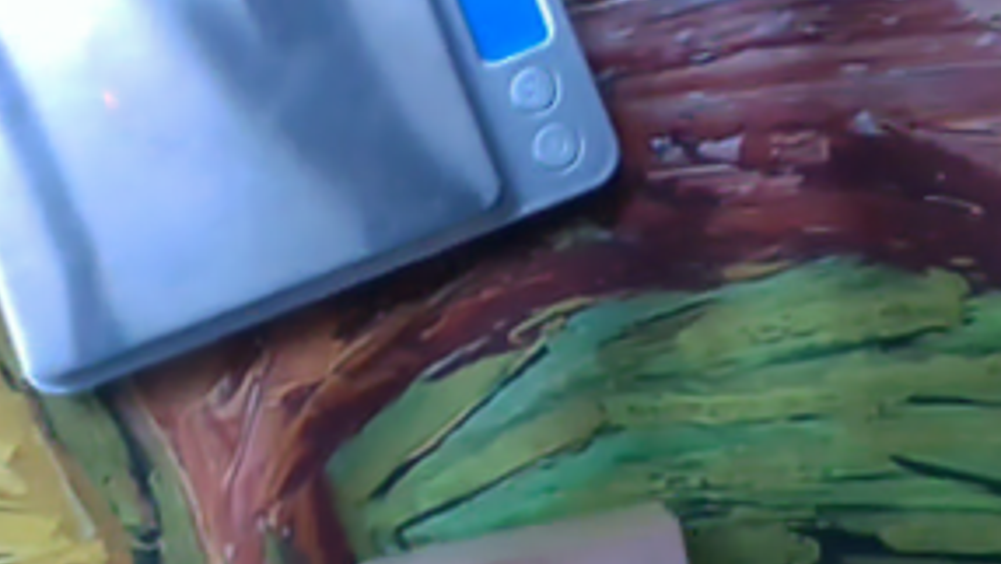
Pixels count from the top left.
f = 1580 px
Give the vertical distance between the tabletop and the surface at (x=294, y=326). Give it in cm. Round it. Its height is 0 cm.
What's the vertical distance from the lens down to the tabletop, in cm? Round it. The camera is at 32 cm.
